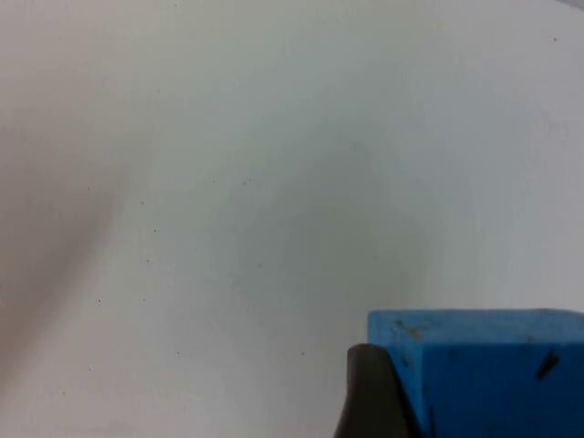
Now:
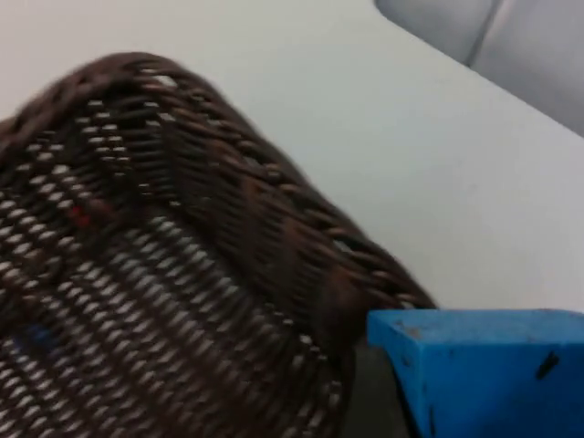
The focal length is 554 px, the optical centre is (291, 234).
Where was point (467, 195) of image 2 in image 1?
[183, 42]
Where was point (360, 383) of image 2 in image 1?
on the gripper
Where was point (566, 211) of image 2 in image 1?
[298, 31]
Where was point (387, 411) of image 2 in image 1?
on the gripper
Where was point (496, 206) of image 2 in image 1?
[219, 47]
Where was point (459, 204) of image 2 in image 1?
[175, 56]
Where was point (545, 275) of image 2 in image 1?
[285, 110]
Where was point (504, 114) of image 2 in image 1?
out of view
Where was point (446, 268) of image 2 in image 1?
[174, 134]
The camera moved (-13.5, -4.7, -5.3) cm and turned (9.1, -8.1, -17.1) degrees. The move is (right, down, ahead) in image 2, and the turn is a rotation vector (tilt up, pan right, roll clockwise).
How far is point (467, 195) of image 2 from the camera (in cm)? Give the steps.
In image 1: (183, 42)
Lens distortion: small
Without the rotation = (183, 42) rotated by (-9.1, 8.1, 17.1) degrees = (310, 126)
Disparity in x = 310 - 467 = -157 px
Pixels from centre = 310 - 291 = 19 px
Depth = (focal length * move right - pixels from centre * move ahead) / disparity = (554 * (-13.5) - 19 * (-5.3)) / (-157) = (-7479 - (-100.7)) / (-157) = -7378.3 / (-157) = 47.0 cm
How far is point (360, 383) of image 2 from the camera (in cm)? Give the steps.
In image 1: it moves with the camera, so can't triangulate
Depth ≈ 9.6 cm
